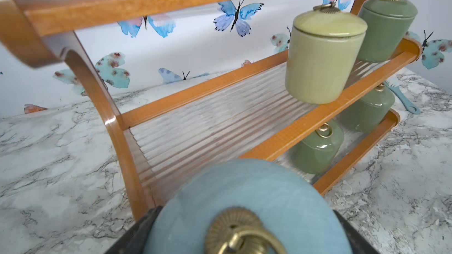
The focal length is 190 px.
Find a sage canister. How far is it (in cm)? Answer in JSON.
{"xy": [328, 31], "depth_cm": 18.8}
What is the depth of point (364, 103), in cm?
34.0
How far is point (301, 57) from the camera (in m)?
0.216
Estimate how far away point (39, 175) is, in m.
0.332
